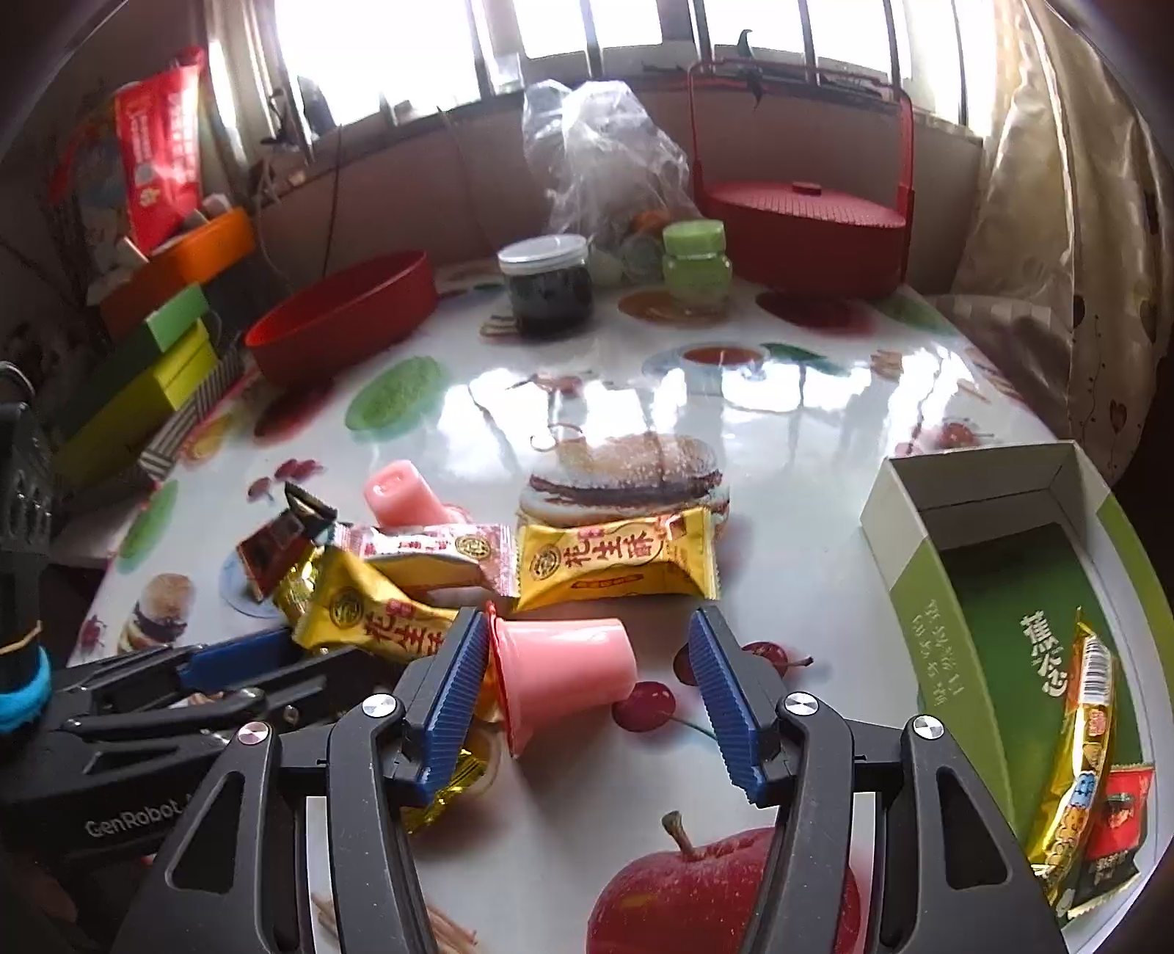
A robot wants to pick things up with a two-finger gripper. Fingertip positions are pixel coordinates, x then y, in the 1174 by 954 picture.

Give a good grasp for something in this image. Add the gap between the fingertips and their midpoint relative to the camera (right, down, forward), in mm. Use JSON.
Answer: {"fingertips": [[471, 743], [668, 641]], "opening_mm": 70, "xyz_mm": [-4, 60, 130]}

